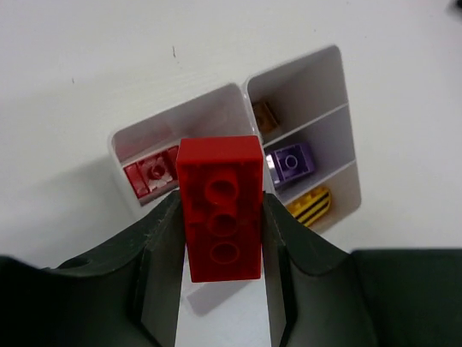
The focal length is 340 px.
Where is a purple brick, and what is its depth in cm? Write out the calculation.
Location: (290, 163)
Edge pixels: (285, 147), (296, 178)
Apparent span = sqrt((296 - 285)**2 + (178 - 147)**2) = 33 px
Physical span ~ 3.3 cm
Depth = focal length * physical span / apparent span = 340 * 3.3 / 33 = 34.0 cm
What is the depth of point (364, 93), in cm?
44.8
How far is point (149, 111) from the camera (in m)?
0.339
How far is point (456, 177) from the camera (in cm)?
48.2
